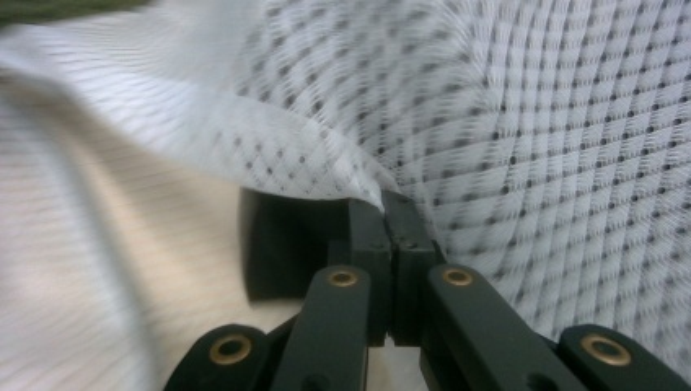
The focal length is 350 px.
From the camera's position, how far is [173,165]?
0.570 feet

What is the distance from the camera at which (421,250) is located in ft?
0.261

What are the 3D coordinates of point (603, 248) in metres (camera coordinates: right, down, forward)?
(0.091, 0.018, 0.122)

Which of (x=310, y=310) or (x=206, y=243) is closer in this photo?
(x=310, y=310)

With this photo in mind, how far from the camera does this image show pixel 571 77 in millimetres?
130

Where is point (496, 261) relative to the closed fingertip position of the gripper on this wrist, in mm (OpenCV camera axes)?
(42, 14, 7)

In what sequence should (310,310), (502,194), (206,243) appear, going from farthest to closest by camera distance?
(206,243)
(502,194)
(310,310)

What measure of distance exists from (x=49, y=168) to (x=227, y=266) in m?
0.098

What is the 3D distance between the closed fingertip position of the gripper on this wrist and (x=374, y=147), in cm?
3.1

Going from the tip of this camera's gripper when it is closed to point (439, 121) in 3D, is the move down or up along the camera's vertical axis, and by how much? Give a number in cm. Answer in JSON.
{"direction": "up", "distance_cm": 3.4}

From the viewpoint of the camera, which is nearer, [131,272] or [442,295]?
[442,295]

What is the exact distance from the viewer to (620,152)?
0.409 feet

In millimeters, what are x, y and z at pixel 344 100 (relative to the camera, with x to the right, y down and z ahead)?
(0, -35, 128)

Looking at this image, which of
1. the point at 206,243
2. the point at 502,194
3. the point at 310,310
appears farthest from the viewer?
the point at 206,243

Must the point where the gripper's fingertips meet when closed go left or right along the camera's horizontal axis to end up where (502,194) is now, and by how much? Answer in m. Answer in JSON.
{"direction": "right", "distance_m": 0.044}

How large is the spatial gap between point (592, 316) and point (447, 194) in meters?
0.065

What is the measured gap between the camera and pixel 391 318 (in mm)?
83

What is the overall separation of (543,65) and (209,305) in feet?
0.539

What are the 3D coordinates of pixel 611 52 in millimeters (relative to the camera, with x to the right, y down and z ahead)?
(97, -52, 127)

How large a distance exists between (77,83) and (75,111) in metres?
0.013

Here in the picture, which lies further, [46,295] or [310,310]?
[46,295]

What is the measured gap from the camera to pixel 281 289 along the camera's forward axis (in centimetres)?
15.6

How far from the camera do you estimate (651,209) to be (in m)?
0.120

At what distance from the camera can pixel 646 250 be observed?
0.120 meters

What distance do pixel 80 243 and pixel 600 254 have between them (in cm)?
21.0

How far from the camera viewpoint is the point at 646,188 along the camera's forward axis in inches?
4.77
